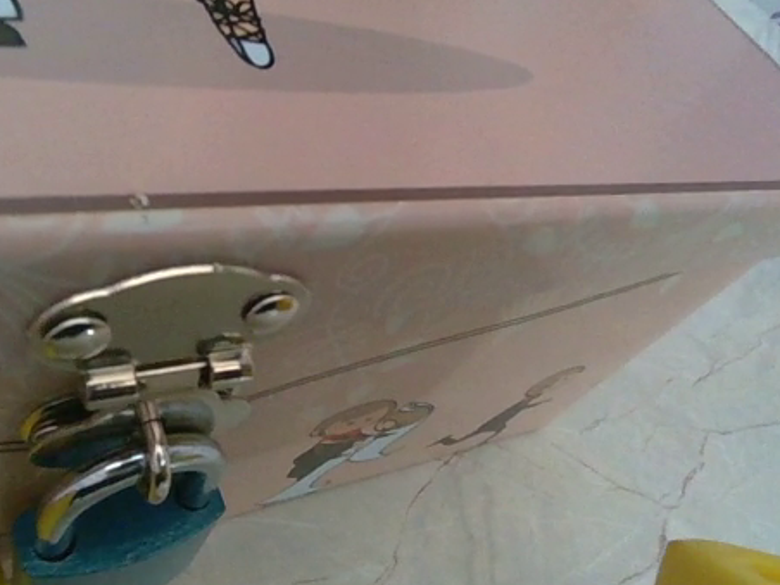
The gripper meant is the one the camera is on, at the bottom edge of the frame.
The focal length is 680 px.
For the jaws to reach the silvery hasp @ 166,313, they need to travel 1.4 centimetres to the left, 4.8 centimetres up and 1.6 centimetres back.
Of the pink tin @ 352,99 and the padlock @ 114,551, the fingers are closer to the padlock.
